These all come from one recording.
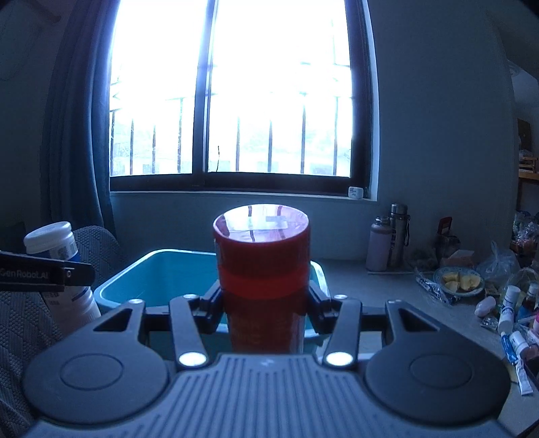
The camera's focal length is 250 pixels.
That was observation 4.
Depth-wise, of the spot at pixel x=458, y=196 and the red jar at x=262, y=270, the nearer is the red jar at x=262, y=270.
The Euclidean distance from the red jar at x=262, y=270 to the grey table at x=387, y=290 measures 73.0 cm.
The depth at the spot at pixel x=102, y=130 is 86.3 cm.
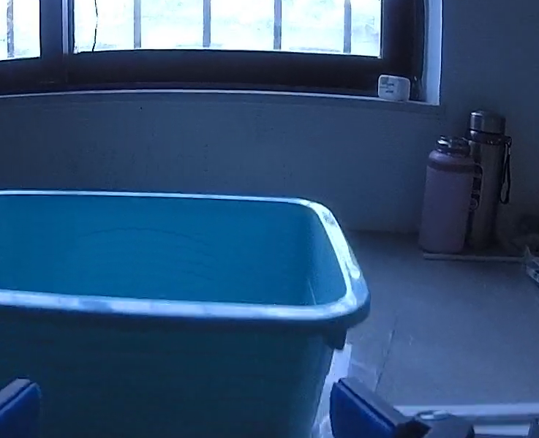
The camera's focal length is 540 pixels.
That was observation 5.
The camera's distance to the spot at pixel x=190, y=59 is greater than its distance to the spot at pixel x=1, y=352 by 80.0 cm.
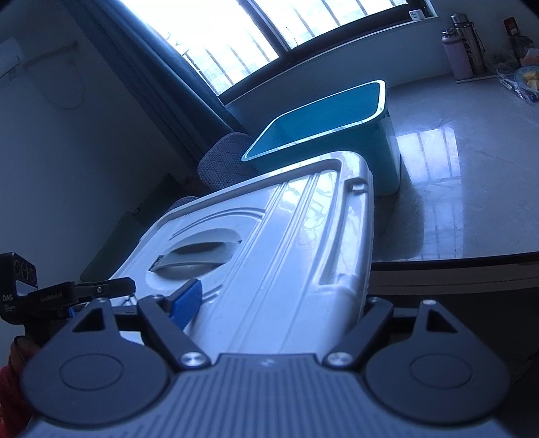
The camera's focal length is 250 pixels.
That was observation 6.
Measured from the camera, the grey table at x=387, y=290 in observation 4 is 69.9 cm away.
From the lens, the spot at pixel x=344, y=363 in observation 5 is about 55.0 cm away.
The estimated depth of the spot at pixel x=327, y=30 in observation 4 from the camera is 91.4 cm.
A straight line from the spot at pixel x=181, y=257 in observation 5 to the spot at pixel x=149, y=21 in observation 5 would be 77.0 cm long.
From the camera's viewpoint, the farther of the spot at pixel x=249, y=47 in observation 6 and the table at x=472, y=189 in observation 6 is the spot at pixel x=249, y=47 in observation 6.
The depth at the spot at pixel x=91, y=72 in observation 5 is 105.1 cm.
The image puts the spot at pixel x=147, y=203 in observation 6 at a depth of 148.9 cm.
